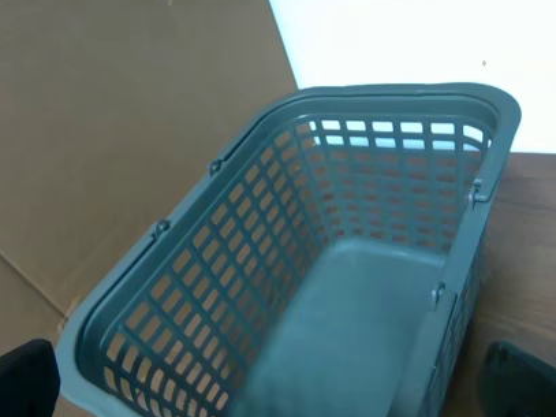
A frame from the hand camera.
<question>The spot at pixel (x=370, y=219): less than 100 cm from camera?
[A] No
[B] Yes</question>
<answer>[B]</answer>
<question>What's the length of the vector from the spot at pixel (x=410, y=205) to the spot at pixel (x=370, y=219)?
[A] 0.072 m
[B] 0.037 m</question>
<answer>[A]</answer>
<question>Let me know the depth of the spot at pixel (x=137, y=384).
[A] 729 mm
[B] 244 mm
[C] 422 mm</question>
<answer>[C]</answer>
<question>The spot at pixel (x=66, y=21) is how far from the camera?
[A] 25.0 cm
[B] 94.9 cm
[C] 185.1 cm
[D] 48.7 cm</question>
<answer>[D]</answer>
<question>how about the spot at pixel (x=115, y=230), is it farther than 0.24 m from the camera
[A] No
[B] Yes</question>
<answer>[B]</answer>
